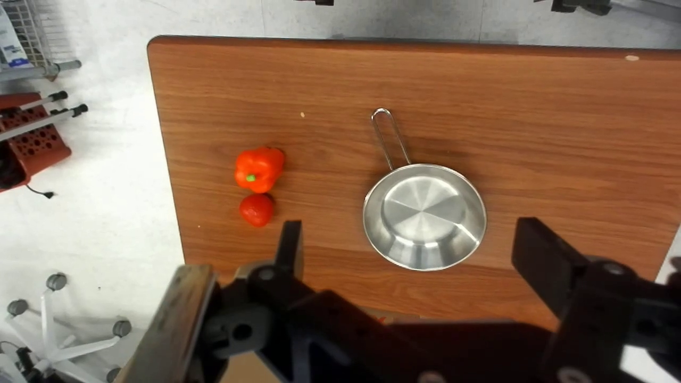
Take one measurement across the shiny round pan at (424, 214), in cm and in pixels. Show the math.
True size ≈ 12.1 cm
Edge pixels: (370, 243), (438, 165)
Size in the image = √((438 − 370)² + (243 − 165)²) = 103 px
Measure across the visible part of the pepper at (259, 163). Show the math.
True size ≈ 5.0 cm
Edge pixels: (255, 192), (262, 146)
Size in the image = √((262 − 255)² + (192 − 146)²) = 47 px
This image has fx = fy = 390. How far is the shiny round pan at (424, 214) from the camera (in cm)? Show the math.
Distance from the camera = focal length × true size / size in the image = 390 × 12.1 / 103 = 45.8 cm
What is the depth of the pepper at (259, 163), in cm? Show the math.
Distance from the camera = focal length × true size / size in the image = 390 × 5.0 / 47 = 41.5 cm
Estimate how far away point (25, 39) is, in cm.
119.4
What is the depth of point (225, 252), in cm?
55.2
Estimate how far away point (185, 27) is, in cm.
116.2
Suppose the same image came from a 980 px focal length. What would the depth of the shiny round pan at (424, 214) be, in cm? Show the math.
Distance from the camera = focal length × true size / size in the image = 980 × 12.1 / 103 = 115.1 cm
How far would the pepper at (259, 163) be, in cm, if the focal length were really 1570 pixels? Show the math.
Distance from the camera = focal length × true size / size in the image = 1570 × 5.0 / 47 = 167.0 cm
